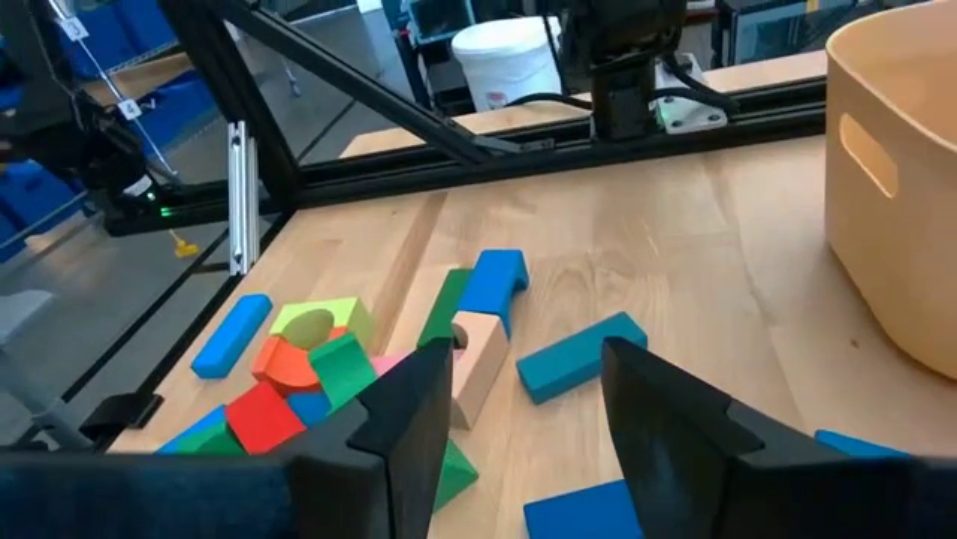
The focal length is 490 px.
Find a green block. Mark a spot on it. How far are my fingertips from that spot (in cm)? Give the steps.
Where the fingertips would meet: pixel (530, 352), depth ≈ 10.9 cm
Green block: pixel (340, 364), depth ≈ 27.9 cm
Ahead = object depth − fingertip depth = 27.9 − 10.9 = 17.0 cm
Right of the fingertips ≈ -9.2 cm
Down from the fingertips ≈ 3.6 cm
Straight-line distance = √(ahead² + right² + down²) = √(17.0² + (-9.2)² + 3.6²) = 19.7 cm
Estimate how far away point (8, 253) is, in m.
2.720
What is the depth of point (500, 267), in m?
0.324
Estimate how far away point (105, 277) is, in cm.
255.7
